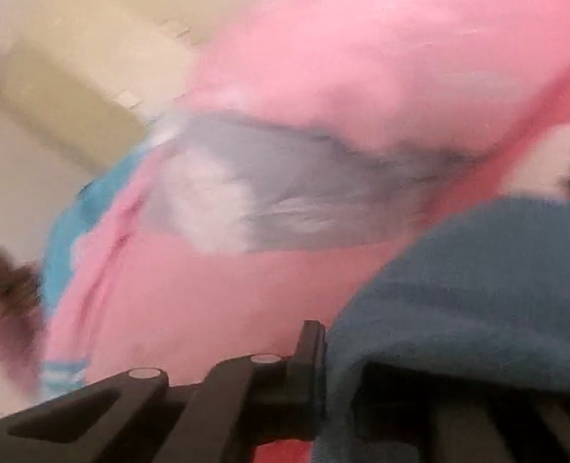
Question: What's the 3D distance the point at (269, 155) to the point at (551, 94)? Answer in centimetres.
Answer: 24.1 centimetres

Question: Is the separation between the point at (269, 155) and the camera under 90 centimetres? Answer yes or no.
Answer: yes

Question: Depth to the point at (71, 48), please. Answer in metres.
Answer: 2.024 metres

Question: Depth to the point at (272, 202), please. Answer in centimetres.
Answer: 47.0 centimetres

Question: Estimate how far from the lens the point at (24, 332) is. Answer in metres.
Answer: 1.184 metres

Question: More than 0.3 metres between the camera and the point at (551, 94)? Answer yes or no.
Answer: yes

